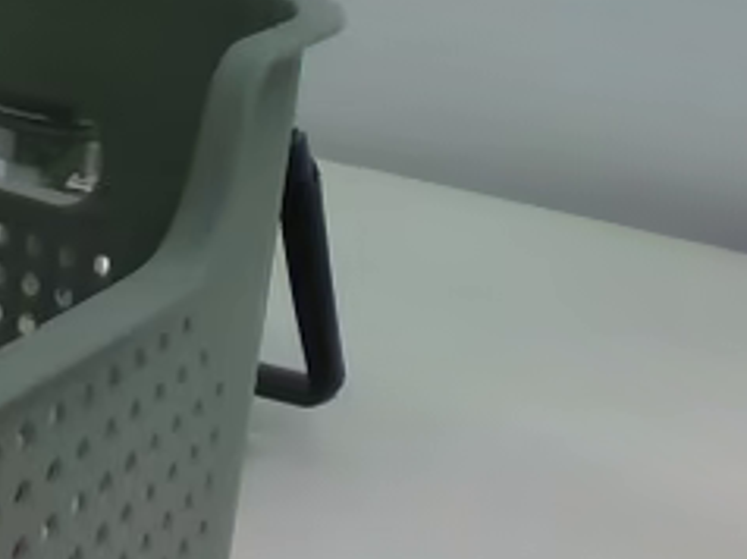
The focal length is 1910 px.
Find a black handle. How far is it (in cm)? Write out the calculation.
Pixel: (309, 387)
Endpoints: (301, 133), (301, 406)
Size in pixels = 406 - 133 = 273 px
True size ≈ 9.3 cm
Distance from the camera = focal length × true size / size in pixels = 1910 × 9.3 / 273 = 65.1 cm
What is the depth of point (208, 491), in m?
0.39
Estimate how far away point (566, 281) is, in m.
0.84
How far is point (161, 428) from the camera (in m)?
0.36
